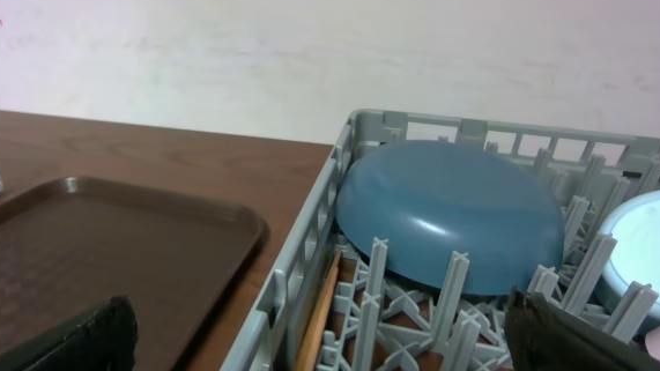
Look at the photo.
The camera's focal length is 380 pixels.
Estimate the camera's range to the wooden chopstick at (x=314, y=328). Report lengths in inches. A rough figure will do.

It's about 11 inches away.

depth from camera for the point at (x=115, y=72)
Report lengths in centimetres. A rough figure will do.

63 centimetres or so.

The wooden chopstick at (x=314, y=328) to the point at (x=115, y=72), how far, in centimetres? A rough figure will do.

About 59 centimetres apart.

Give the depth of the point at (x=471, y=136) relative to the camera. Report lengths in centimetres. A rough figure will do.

That's 46 centimetres.

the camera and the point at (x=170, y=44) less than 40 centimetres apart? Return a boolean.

false

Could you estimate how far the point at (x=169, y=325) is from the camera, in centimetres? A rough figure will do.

Maybe 29 centimetres.

